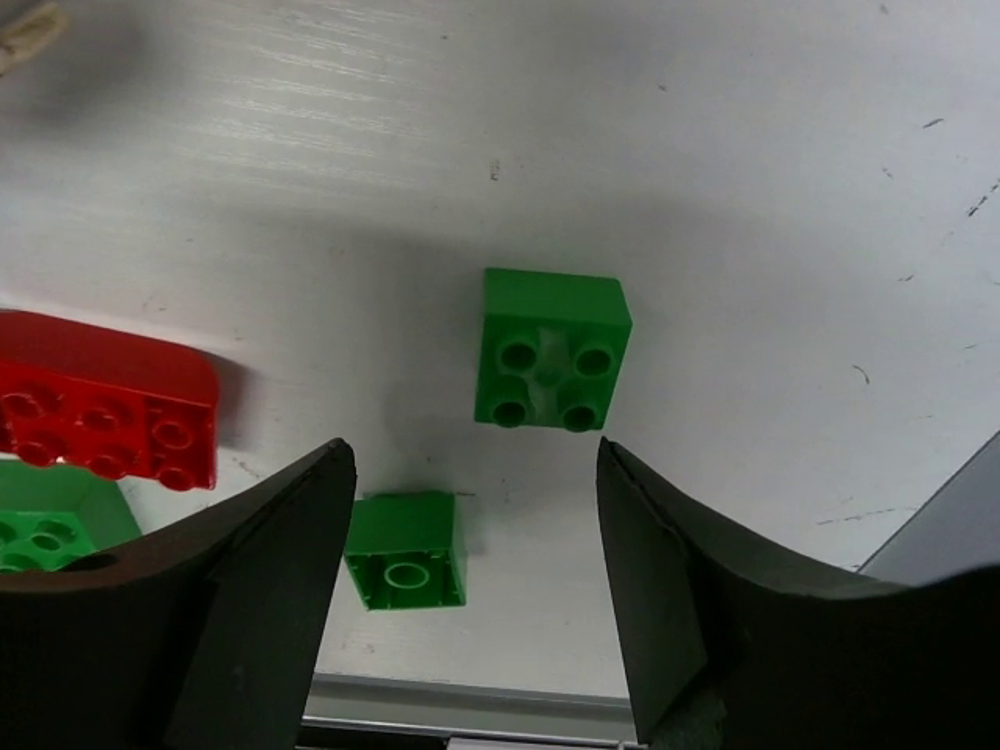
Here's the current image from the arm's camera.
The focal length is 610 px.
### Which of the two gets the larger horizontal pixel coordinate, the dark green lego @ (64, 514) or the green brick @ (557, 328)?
The green brick

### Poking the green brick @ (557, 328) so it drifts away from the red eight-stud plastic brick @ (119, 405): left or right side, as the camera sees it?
Left

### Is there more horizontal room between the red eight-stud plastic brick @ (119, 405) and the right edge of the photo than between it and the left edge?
Yes

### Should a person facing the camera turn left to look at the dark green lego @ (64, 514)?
No

